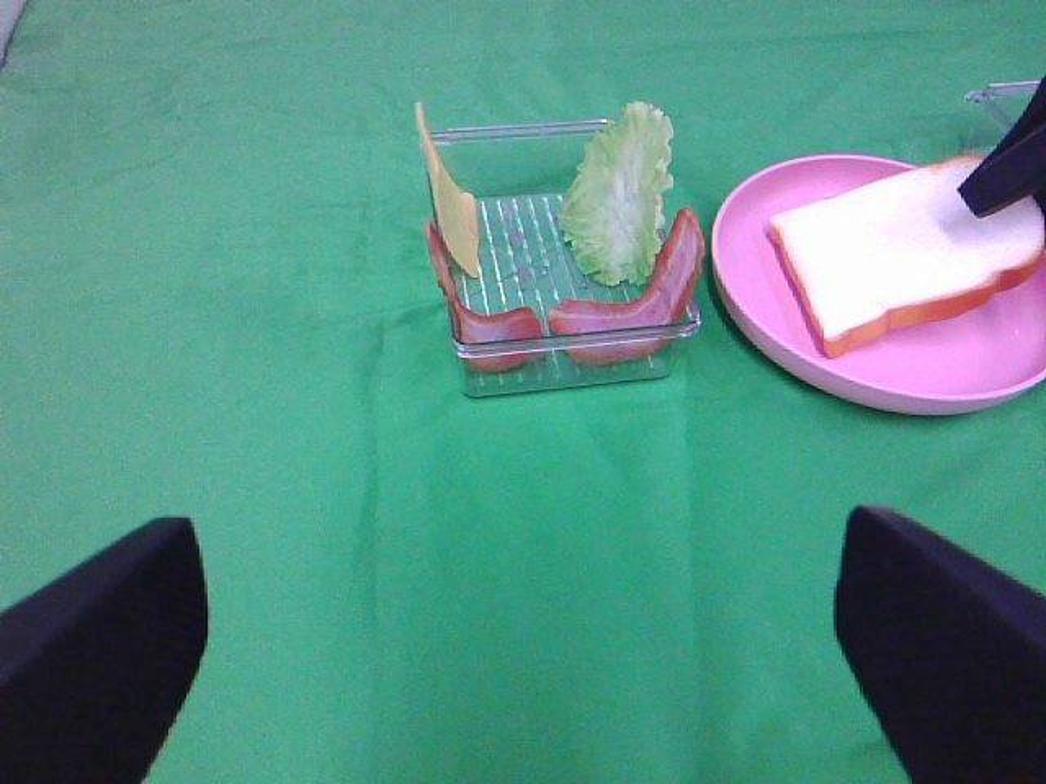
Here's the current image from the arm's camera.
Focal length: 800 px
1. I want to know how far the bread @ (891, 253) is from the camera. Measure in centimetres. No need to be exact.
about 50 centimetres
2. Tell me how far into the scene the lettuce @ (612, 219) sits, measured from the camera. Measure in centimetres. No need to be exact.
about 50 centimetres
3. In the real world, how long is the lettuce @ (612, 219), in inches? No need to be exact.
about 4 inches
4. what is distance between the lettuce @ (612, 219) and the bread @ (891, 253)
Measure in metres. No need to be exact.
about 0.17 metres
